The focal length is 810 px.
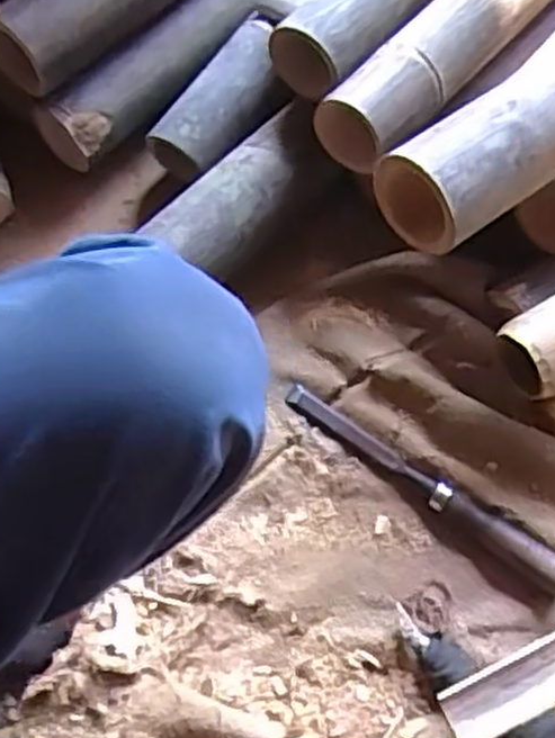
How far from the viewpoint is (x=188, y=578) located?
603 mm

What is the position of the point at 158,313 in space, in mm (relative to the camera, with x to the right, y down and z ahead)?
(-41, -19, 279)

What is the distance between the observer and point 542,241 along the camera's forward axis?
64.0 cm

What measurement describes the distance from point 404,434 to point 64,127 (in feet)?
1.239

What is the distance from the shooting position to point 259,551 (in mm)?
616

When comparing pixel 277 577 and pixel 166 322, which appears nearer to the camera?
pixel 166 322

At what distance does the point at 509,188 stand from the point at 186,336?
1.091ft

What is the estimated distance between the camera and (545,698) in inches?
20.49

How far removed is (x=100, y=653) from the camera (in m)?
0.577

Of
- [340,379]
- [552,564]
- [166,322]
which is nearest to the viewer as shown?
[166,322]

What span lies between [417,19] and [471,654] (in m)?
0.488

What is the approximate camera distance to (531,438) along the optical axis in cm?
61.9

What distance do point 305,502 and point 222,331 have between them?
14.05 inches

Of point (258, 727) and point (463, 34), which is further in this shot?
point (463, 34)

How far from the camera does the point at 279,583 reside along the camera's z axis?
60.7 cm

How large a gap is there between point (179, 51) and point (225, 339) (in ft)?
1.643

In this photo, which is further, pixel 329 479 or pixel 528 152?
pixel 329 479

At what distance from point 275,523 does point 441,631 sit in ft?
0.456

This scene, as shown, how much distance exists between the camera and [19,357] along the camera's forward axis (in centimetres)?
27.4

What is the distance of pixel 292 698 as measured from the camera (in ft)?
1.900

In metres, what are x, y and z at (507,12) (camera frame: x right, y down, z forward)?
(0.192, -0.297, 0.654)

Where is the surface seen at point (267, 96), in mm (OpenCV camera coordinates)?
(-9, -236, 683)

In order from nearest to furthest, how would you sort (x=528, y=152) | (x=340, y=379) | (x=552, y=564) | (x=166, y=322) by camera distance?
(x=166, y=322)
(x=528, y=152)
(x=552, y=564)
(x=340, y=379)
